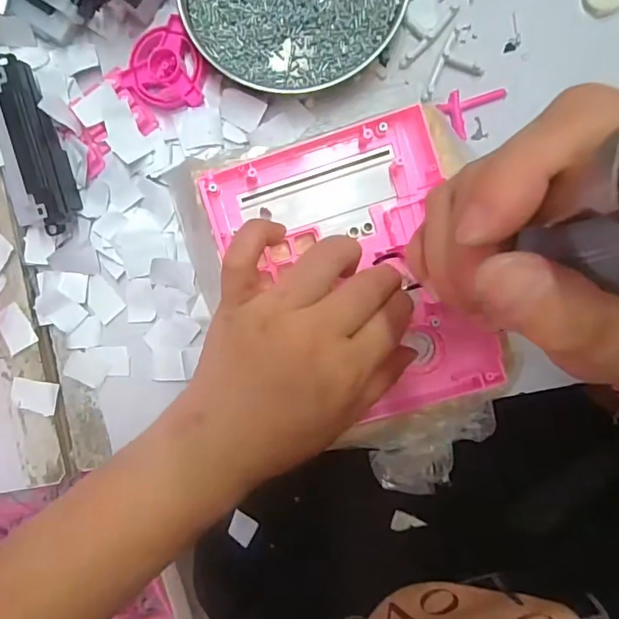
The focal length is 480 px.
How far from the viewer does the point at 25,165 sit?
26.6 centimetres

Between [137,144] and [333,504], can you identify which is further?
[333,504]

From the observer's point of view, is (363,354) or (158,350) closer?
(363,354)

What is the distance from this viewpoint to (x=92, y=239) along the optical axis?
0.303 m

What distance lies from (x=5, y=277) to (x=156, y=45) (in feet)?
0.589

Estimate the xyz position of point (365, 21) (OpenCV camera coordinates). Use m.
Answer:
(0.033, -0.176, 0.291)

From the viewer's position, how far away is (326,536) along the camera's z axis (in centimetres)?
40.0

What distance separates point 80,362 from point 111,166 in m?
0.134

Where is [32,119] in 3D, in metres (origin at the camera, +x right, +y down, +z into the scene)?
(-0.166, -0.114, 0.266)

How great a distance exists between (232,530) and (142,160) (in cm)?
30.9

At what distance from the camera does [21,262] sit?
0.974 feet

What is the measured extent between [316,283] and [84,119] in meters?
0.194

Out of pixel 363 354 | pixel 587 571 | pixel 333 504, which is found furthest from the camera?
pixel 333 504

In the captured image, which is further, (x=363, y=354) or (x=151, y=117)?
(x=151, y=117)

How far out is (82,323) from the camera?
312 mm

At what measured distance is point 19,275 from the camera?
296 mm

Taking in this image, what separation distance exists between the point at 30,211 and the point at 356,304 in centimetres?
20.3

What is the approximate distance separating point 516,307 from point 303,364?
108 millimetres

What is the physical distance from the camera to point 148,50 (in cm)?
28.6

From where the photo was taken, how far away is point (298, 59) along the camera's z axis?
11.83 inches

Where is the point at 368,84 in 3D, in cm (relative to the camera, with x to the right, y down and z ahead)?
(3.7, -14.6, 31.0)

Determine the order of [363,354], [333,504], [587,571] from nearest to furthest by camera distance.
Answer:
[363,354]
[587,571]
[333,504]

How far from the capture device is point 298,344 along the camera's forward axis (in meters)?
0.220
